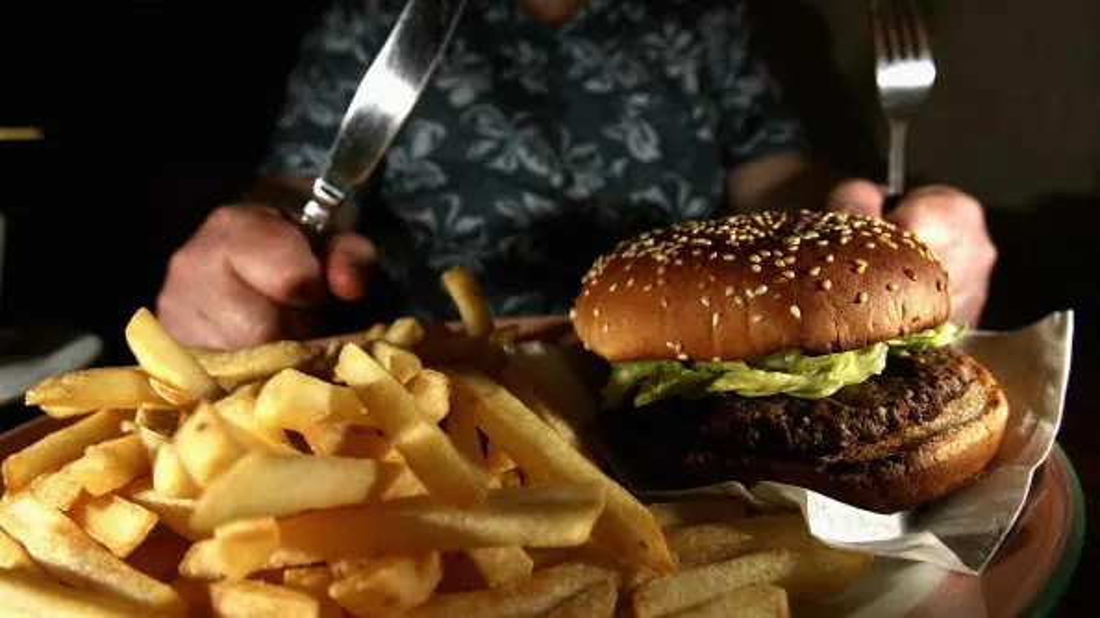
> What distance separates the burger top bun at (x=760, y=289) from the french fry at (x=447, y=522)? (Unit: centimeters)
12.5 cm
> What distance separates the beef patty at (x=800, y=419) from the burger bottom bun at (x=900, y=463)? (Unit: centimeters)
2.9 cm
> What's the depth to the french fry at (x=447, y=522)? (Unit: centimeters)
31.5 cm
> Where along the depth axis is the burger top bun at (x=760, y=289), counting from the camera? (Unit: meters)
0.393 m
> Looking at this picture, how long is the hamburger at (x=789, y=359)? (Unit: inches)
5.0 in
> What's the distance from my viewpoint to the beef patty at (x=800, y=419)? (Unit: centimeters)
39.2 cm
